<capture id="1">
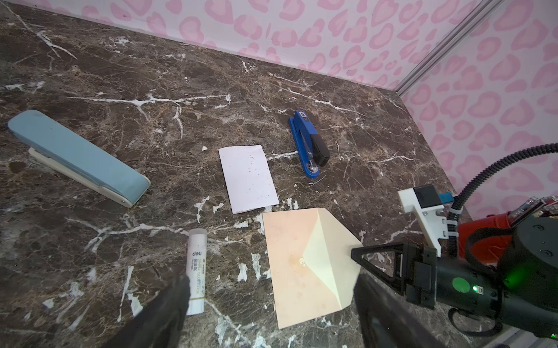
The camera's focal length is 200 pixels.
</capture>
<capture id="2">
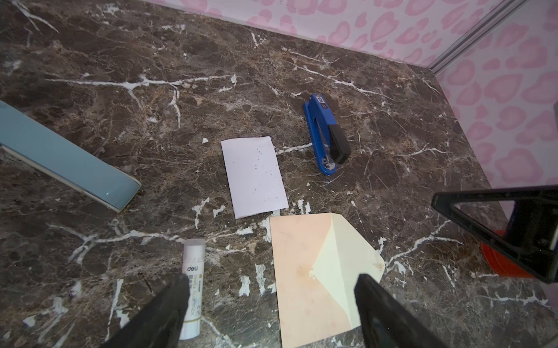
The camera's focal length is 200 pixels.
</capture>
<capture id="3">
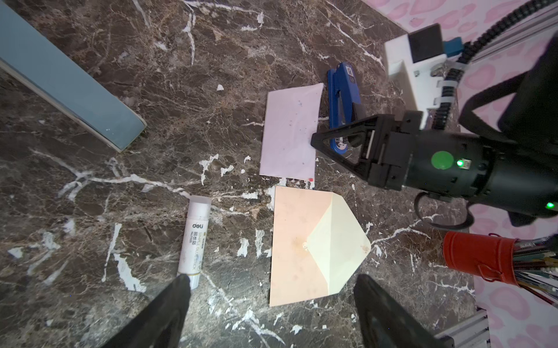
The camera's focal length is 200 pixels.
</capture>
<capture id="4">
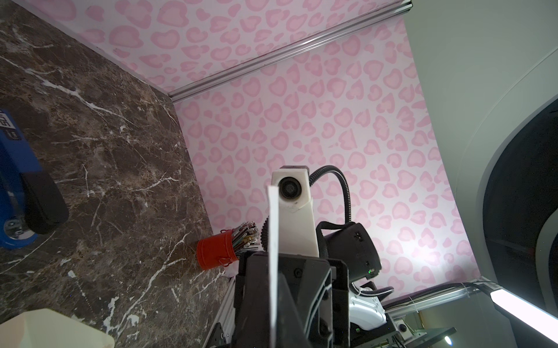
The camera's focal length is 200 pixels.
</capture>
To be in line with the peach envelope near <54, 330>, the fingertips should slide 264 millimetres left.
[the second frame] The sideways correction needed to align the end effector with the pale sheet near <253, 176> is 25 millimetres left.
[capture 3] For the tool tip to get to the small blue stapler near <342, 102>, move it 130 millimetres right, 39 millimetres up and 297 millimetres forward.
